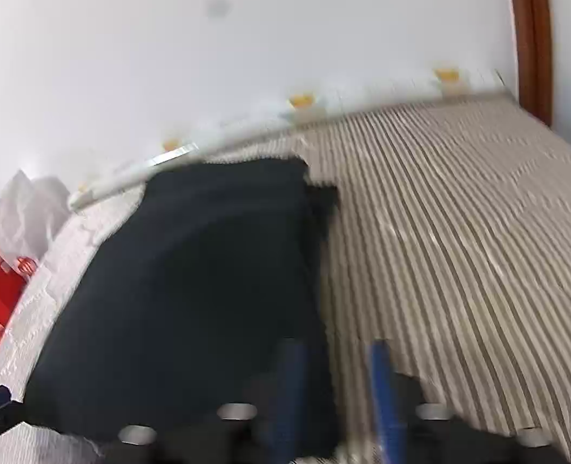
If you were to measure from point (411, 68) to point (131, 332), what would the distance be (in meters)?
0.55

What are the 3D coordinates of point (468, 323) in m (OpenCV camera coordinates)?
(0.117, 0.058, 0.187)

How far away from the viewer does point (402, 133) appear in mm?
415

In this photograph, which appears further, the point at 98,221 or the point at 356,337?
the point at 98,221

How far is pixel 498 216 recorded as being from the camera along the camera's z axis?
0.25 metres

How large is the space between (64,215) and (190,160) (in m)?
0.39

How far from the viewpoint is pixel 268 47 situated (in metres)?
0.50

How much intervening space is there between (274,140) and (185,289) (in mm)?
374

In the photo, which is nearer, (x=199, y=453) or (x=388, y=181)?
(x=199, y=453)

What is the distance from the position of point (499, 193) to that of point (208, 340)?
28.0 cm

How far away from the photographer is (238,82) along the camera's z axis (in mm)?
534

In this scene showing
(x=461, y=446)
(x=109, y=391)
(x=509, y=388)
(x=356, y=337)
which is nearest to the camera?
(x=461, y=446)

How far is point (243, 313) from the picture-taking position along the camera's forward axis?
0.17 metres

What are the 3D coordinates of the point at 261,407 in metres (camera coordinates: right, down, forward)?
(-0.007, 0.045, 0.078)

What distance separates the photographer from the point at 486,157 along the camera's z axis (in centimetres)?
32.1

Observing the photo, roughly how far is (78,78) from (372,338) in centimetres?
68.4

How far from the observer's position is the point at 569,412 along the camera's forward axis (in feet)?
0.37

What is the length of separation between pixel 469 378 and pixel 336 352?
0.09 metres

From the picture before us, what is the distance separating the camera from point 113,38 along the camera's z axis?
479mm

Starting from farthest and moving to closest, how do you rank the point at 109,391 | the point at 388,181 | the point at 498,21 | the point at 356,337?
the point at 498,21 > the point at 388,181 > the point at 356,337 > the point at 109,391

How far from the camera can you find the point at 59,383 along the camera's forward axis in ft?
0.59

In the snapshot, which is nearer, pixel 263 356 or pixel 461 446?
pixel 461 446

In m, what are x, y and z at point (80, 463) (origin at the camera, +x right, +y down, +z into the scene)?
(-0.179, 0.177, 0.187)
